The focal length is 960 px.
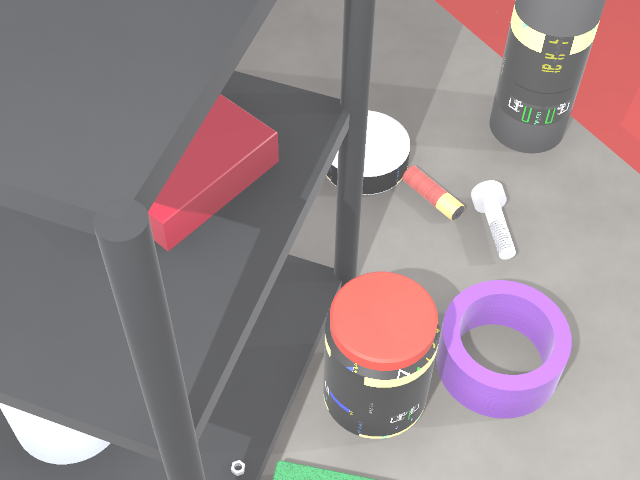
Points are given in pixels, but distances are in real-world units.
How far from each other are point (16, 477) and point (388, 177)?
41.6 centimetres

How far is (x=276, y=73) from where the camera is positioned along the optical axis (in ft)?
3.332

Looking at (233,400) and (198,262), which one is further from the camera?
(233,400)

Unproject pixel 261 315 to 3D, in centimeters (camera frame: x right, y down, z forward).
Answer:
(-5.0, 6.4, 81.6)

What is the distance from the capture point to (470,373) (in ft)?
2.456

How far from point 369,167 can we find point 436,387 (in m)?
0.219

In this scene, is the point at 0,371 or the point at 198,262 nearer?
the point at 0,371

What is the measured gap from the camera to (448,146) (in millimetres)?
956

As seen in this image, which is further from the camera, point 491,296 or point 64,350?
point 491,296

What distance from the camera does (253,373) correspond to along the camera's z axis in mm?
783

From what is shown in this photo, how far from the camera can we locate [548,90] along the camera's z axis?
882 mm

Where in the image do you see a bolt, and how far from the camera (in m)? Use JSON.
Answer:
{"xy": [492, 205], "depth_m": 0.882}

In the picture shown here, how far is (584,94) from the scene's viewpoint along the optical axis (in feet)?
6.309

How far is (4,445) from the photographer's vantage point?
0.743 meters

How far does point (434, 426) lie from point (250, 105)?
29.9 centimetres

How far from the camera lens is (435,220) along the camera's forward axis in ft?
2.951

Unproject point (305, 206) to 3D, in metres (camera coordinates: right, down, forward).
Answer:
(-0.009, -0.022, 0.625)

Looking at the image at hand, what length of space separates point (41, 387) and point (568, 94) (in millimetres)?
569
